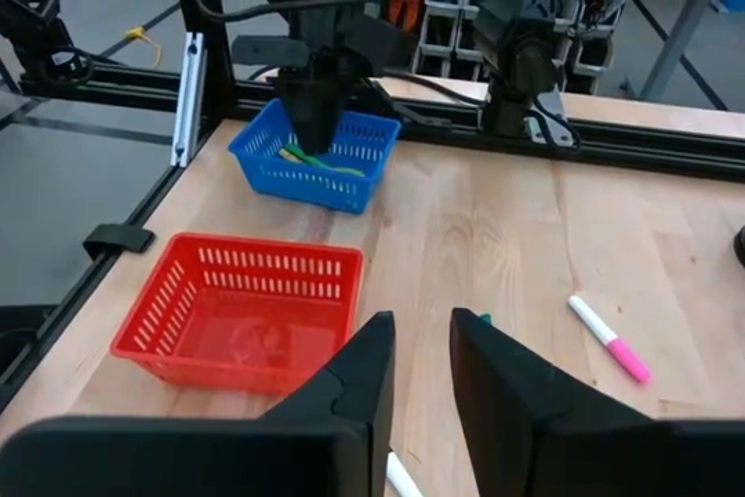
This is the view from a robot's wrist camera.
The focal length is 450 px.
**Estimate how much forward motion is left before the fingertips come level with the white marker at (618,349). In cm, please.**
about 20.9 centimetres

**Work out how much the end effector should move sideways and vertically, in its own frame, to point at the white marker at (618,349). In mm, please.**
185 millimetres to the right, 144 millimetres down

